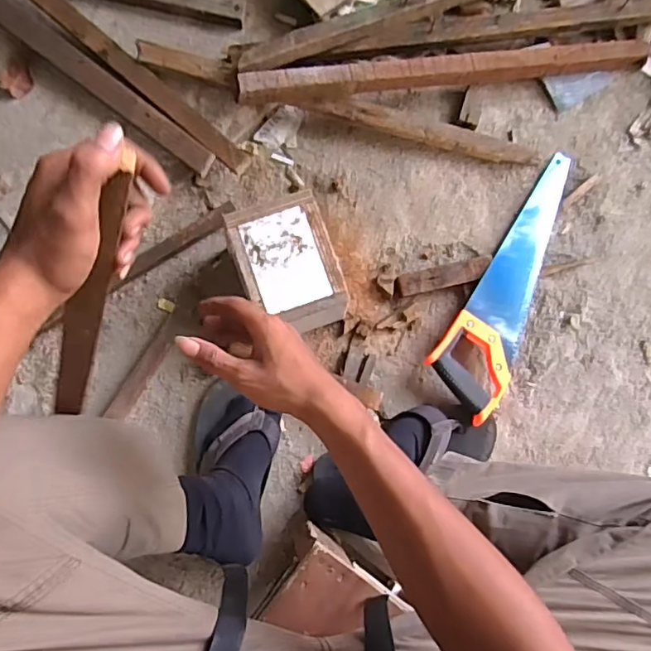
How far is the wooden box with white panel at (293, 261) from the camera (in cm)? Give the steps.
Edges: (264, 205), (310, 331)
Real size ~ 18.2 cm
Size in the image = sqrt((310 - 264)**2 + (331 - 205)**2) = 134 px
Focal length ~ 540 px
Depth = focal length * real size / size in the image = 540 * 18.2 / 134 = 73.3 cm
